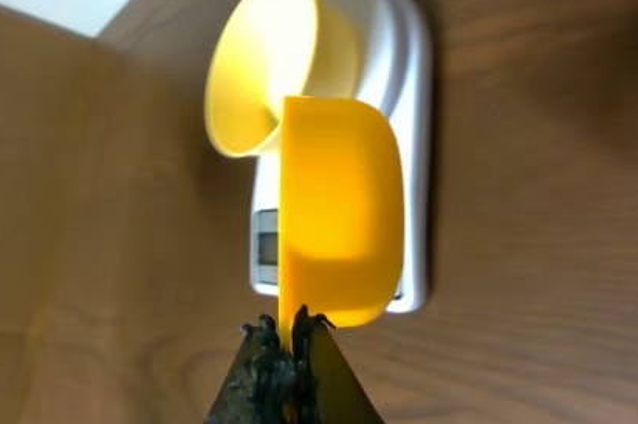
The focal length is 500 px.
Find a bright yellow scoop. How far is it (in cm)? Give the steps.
Position in the image: (341, 235)
Endpoints: (279, 220), (403, 220)
Apparent size = 403 − 279 = 124 px
Physical size ≈ 2.8 cm
Depth = focal length × physical size ÷ apparent size = 500 × 2.8 ÷ 124 = 11.3 cm
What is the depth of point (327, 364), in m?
0.075
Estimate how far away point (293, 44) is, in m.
0.346
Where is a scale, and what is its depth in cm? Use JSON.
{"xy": [375, 5], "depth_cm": 30.5}
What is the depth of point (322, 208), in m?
0.107
